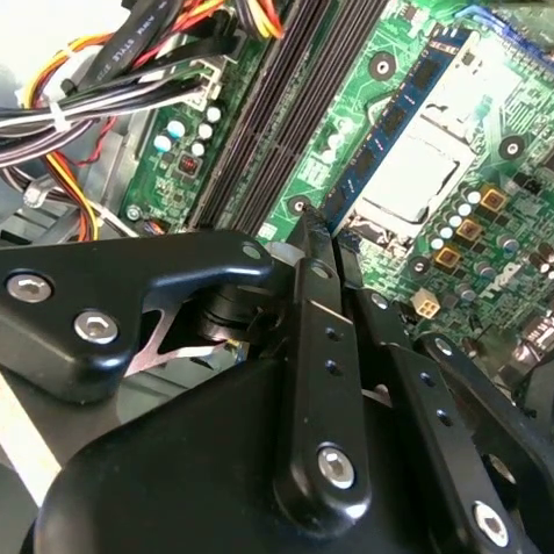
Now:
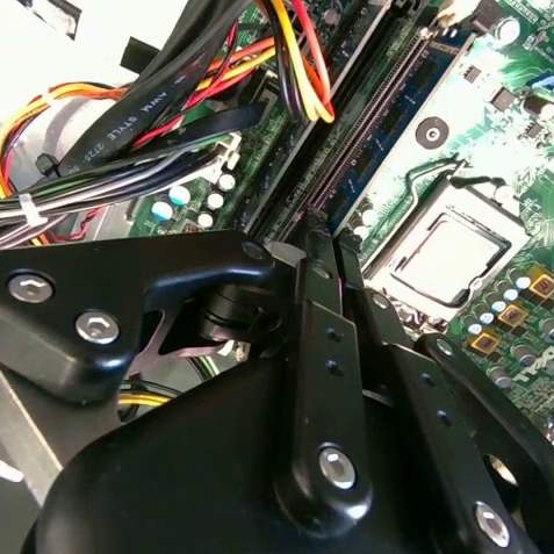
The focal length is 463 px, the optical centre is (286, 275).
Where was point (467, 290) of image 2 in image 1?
[427, 208]
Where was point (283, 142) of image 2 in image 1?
[257, 77]
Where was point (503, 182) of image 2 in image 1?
[447, 108]
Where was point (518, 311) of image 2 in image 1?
[474, 226]
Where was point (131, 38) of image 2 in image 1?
out of view
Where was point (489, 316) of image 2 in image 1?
[448, 231]
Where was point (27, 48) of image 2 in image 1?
[49, 16]
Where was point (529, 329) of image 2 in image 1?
[488, 246]
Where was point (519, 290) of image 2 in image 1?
[473, 206]
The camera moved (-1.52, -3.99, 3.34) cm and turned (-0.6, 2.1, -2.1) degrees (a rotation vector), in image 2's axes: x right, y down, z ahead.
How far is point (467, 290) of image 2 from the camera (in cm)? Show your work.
In image 1: (427, 208)
Lens distortion: small
Without the rotation = (427, 208) rotated by (0.6, -2.1, 2.1) degrees = (411, 209)
Disparity in y = 209 - 290 = -81 px
Pixels from centre = 209 - 275 = -66 px
Depth = (focal length · move down - pixels from centre · move ahead) / disparity = (463 · (-3.99) - (-66) · 3.34) / (-81) = (-1847.37 - (-220.44)) / (-81) = -1626.93 / (-81) = 20.1 cm
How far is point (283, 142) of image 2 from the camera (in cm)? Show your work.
In image 1: (257, 77)
Lens distortion: small
Without the rotation = (257, 77) rotated by (0.6, -2.1, 2.1) degrees = (247, 69)
Disparity in y = 69 - 142 = -73 px
Pixels from centre = 69 - 275 = -206 px
Depth = (focal length · move down - pixels from centre · move ahead) / disparity = (463 · (-3.99) - (-206) · 3.34) / (-73) = (-1847.37 - (-688.04)) / (-73) = -1159.33 / (-73) = 15.9 cm
